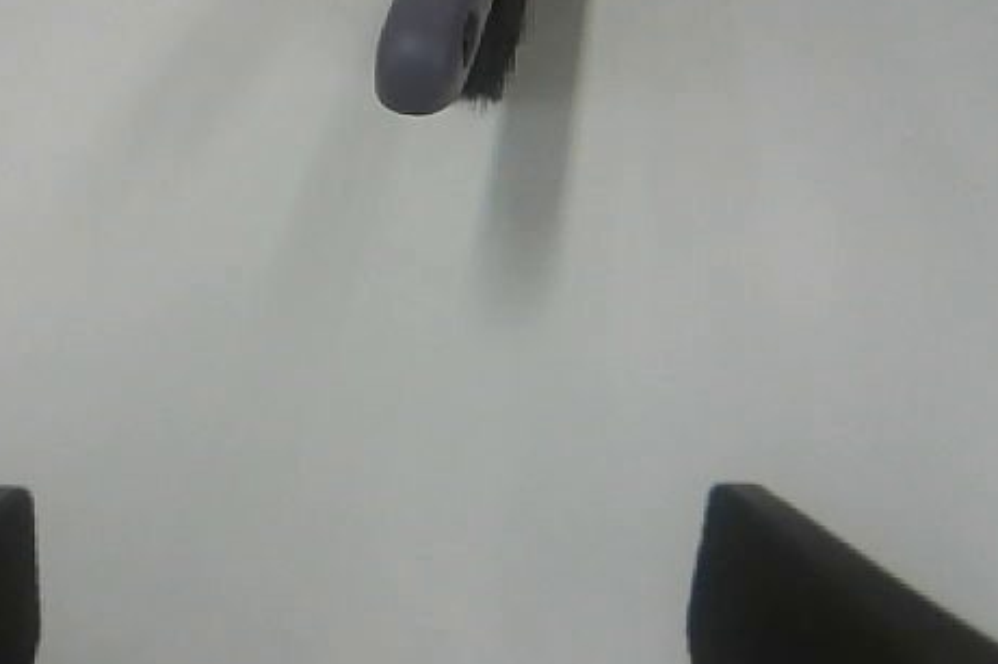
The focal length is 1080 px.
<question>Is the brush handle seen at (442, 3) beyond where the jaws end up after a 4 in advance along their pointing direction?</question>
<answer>Yes</answer>
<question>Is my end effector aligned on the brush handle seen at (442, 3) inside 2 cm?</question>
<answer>No</answer>
